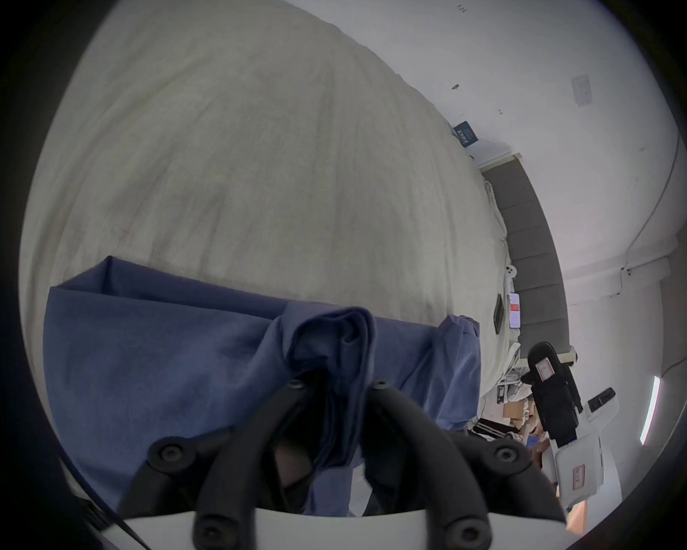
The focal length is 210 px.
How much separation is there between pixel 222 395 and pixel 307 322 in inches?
2.27

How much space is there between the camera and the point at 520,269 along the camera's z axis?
798mm

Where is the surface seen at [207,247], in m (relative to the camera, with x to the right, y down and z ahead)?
(-0.078, -0.016, 0.105)

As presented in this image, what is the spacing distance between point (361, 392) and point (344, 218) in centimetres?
14.0

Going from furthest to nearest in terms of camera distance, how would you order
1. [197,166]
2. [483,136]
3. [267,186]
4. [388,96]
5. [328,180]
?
[483,136]
[388,96]
[328,180]
[267,186]
[197,166]

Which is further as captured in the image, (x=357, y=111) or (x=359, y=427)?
(x=357, y=111)

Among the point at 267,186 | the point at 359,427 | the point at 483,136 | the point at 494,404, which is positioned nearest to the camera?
the point at 359,427

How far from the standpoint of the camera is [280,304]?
12.1 centimetres

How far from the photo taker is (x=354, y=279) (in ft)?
0.581

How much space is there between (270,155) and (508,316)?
3.207ft

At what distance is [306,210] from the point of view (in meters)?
0.156

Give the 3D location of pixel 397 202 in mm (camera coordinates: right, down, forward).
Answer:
(67, -90, 249)

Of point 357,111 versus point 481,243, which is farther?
point 481,243

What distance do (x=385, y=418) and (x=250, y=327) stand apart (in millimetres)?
80

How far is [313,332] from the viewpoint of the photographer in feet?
0.348

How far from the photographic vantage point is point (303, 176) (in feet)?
0.520

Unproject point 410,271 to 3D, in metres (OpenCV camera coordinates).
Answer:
(0.079, -0.005, 0.240)

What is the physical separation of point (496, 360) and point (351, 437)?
677mm

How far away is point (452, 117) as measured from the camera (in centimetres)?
82.6

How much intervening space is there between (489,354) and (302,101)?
676mm

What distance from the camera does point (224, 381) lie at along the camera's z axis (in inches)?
3.30

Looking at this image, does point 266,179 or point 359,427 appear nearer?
point 359,427

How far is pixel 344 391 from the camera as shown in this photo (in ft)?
0.298
